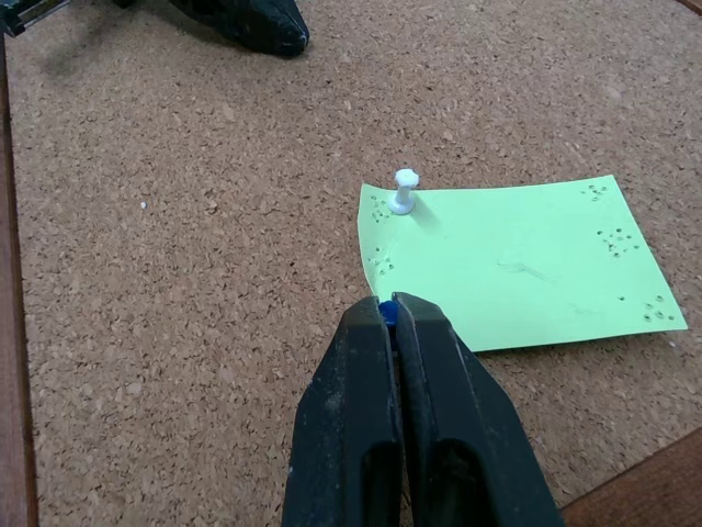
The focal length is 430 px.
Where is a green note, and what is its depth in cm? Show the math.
Pixel: (516, 269)
Edge pixels: (363, 270), (655, 259)
Size in pixels = √((655 − 363)² + (270 − 259)²) = 292 px
Actual size ≈ 7.9 cm
Depth = focal length × actual size ÷ size in pixels = 430 × 7.9 ÷ 292 = 11.6 cm
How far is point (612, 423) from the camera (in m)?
0.10
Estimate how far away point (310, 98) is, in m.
0.15
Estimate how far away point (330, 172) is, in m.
0.13
